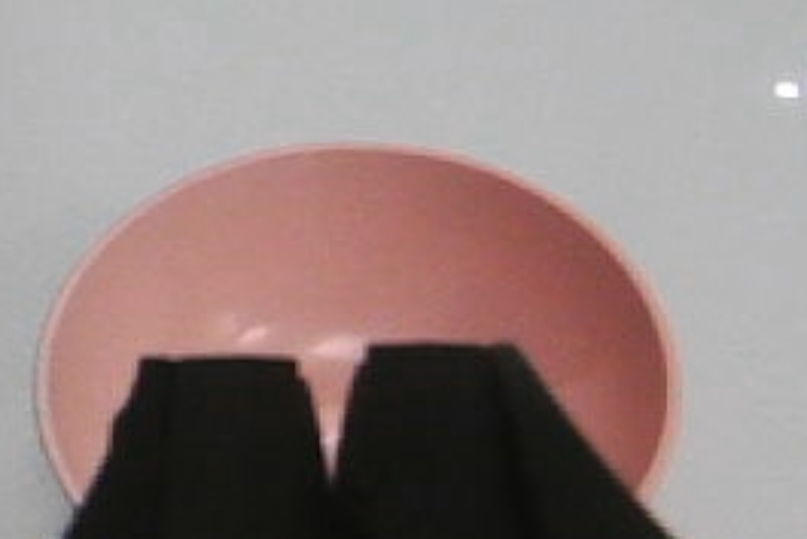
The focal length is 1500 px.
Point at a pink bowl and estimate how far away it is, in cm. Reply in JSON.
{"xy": [309, 254], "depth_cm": 37.5}
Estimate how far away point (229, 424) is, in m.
0.100
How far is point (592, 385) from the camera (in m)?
0.340
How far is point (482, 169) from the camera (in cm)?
36.3
